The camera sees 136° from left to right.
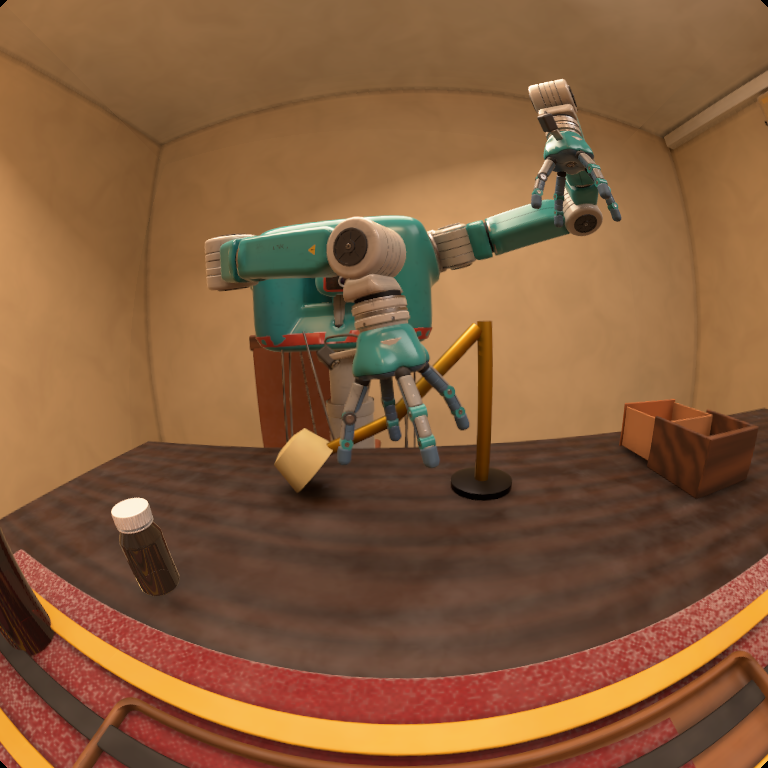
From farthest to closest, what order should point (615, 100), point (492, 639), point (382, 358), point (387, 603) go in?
point (615, 100), point (382, 358), point (387, 603), point (492, 639)

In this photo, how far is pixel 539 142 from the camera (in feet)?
5.974

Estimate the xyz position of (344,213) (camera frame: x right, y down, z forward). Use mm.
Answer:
(-273, -1179, 2020)

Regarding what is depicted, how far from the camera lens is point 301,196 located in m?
2.010

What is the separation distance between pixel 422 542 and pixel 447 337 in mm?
1907

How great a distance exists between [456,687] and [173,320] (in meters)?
2.805

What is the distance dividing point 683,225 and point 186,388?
4623 millimetres

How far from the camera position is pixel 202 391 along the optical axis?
7.518 ft

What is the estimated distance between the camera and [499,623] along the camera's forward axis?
0.643ft

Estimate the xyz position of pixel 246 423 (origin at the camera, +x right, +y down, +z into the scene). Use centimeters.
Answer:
(-104.8, 30.1, 231.0)

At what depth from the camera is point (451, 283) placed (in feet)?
6.770

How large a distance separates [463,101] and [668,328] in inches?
98.71

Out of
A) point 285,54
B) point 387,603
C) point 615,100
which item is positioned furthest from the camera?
point 615,100

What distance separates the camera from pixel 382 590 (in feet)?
0.818

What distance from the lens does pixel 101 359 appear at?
1.717 m

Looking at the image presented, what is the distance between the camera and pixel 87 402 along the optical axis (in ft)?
5.161

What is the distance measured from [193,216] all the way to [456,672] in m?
2.927

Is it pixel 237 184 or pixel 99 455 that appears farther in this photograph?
pixel 237 184

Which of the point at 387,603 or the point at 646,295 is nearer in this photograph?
the point at 387,603

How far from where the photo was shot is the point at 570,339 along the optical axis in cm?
207.0

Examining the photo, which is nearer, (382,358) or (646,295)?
(382,358)

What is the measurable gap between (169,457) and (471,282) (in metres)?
1.999

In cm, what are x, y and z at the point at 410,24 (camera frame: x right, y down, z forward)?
(16.2, -220.2, 109.2)
